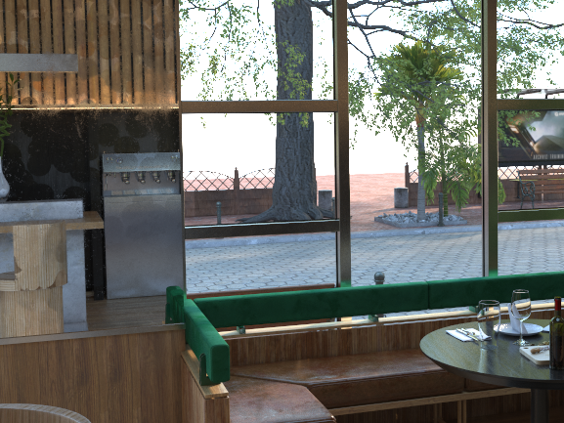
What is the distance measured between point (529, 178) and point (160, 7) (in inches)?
101

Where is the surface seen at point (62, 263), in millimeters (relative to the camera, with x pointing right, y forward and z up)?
(-1071, 4336, -251)

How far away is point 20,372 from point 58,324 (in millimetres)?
285

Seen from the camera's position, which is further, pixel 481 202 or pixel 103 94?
pixel 481 202

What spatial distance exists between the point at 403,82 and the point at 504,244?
1.23 metres

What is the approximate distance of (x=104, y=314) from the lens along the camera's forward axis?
4.41m

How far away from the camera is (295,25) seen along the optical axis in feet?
16.3

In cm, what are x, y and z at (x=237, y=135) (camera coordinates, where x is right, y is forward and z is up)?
(-25, 494, 43)

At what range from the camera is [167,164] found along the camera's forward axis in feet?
14.5

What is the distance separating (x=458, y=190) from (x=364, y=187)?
623 millimetres

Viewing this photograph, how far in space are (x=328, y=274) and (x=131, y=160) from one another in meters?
1.43

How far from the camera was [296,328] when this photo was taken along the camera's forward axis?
16.2ft

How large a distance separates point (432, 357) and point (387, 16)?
2.22 metres

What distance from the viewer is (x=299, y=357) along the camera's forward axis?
4935mm

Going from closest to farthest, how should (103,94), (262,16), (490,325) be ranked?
(490,325) → (103,94) → (262,16)

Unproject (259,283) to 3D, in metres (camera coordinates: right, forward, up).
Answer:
(-0.13, 5.04, -0.42)

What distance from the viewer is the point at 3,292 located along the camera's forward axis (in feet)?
14.0

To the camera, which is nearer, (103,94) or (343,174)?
(103,94)

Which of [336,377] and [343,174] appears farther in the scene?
[343,174]

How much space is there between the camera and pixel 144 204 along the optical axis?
4408mm

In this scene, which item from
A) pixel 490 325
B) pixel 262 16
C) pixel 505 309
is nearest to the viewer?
pixel 490 325

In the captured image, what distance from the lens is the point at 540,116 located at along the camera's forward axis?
540 cm

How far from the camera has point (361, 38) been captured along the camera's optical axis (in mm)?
5065
